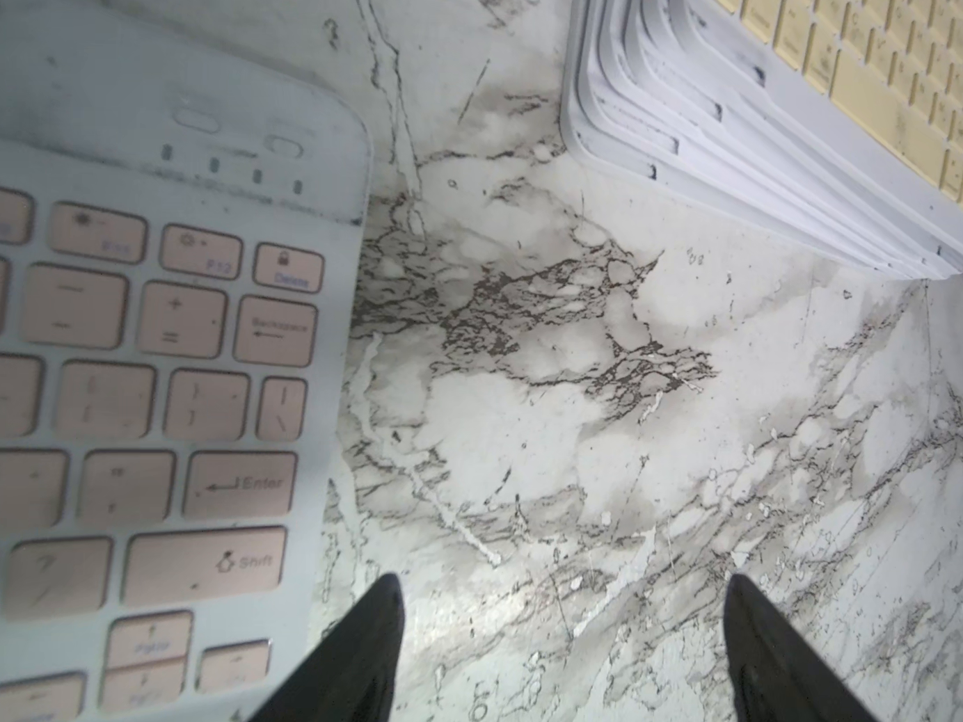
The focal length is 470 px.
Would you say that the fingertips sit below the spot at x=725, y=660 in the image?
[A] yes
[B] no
B
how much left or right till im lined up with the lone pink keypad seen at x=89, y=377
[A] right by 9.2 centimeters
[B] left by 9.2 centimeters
B
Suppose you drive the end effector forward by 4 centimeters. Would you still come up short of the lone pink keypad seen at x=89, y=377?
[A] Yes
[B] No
B
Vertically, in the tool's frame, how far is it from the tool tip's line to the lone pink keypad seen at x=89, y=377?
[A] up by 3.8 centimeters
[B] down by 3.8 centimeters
A
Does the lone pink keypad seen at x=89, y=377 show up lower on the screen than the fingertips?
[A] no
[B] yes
A
